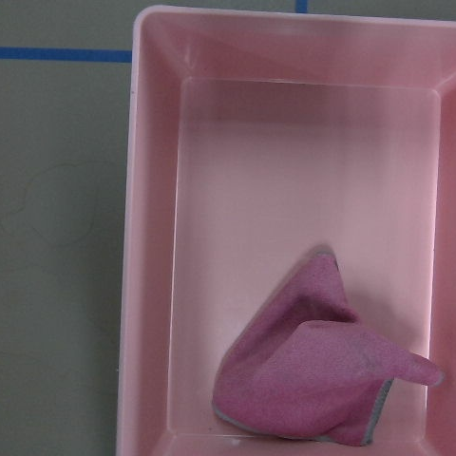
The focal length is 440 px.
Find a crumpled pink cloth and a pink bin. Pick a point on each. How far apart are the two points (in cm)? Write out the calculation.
Crumpled pink cloth: pixel (316, 380), depth ≈ 32.2 cm
Pink bin: pixel (149, 238), depth ≈ 30.9 cm
Offset in the image plane ≈ 15.8 cm
Depth offset = 32.2 - 30.9 = 1.3 cm
Total distance = √(offset in the image plane² + depth offset²) = √(15.8² + 1.3²) = 15.9 cm
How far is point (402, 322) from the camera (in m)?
0.379
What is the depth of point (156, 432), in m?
0.343
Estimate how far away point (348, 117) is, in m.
0.375
